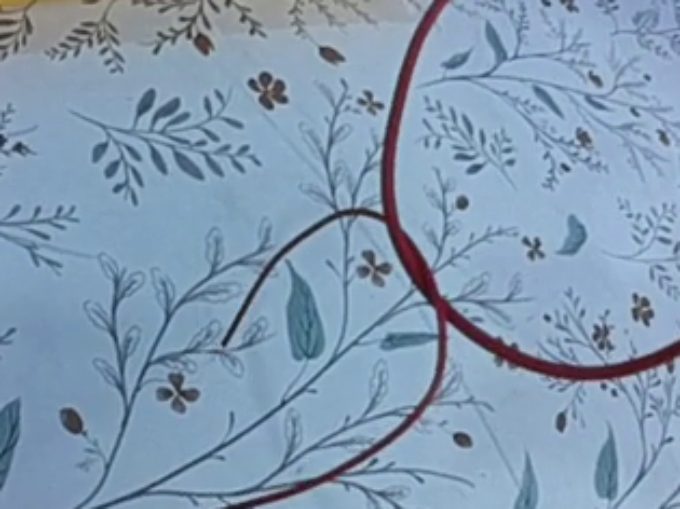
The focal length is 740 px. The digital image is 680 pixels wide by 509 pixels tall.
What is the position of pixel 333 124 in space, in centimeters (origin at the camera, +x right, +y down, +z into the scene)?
(-0.2, -5.1, 28.5)

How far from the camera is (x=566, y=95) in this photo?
0.37 m

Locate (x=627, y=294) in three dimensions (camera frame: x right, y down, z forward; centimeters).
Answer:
(13.4, 2.0, 32.6)

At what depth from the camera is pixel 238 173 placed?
255 mm

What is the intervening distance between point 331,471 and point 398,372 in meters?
0.04

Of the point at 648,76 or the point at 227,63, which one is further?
the point at 648,76

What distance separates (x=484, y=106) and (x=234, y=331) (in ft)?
0.56

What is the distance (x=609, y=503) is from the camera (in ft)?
0.89

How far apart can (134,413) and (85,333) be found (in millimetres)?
28

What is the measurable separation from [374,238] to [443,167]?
0.178 ft

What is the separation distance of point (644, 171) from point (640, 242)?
0.166ft

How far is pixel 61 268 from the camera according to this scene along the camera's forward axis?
0.690 ft

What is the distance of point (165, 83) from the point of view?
0.838 ft

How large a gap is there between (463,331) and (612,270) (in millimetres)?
100

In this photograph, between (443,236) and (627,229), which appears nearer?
(443,236)

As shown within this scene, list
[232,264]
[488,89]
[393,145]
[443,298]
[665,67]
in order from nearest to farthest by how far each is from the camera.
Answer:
[232,264] < [443,298] < [393,145] < [488,89] < [665,67]

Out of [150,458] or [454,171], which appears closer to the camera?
[150,458]

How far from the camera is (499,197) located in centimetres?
31.1

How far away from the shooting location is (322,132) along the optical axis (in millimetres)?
280

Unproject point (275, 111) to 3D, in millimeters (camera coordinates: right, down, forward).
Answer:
(-24, -54, 274)

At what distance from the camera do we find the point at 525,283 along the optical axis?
0.30 m

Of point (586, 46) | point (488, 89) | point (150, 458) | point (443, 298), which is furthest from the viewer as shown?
point (586, 46)

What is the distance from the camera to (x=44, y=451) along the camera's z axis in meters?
0.19
